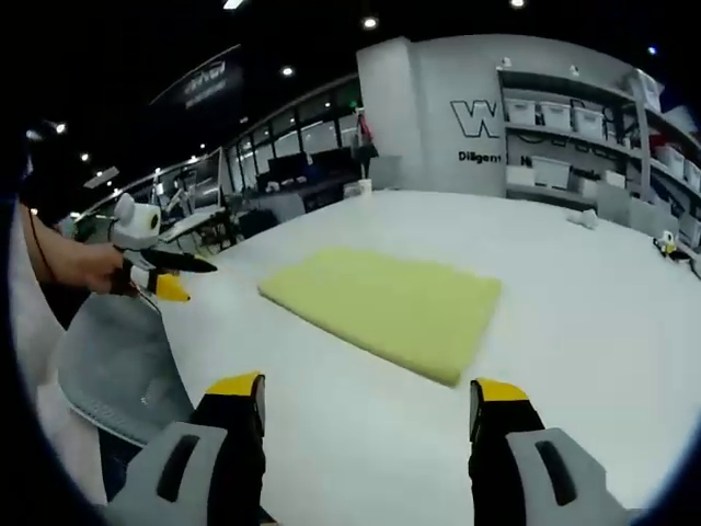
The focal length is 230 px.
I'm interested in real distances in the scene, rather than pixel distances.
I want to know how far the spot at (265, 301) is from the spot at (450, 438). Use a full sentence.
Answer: distance from the spot at (265, 301) to the spot at (450, 438) is roughly 34.7 cm
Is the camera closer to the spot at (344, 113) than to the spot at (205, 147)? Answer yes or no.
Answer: yes
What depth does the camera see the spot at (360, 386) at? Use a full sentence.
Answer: The distance between the camera and the spot at (360, 386) comes out to 21.4 cm.
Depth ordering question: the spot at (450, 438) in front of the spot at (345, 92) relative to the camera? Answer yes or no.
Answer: yes
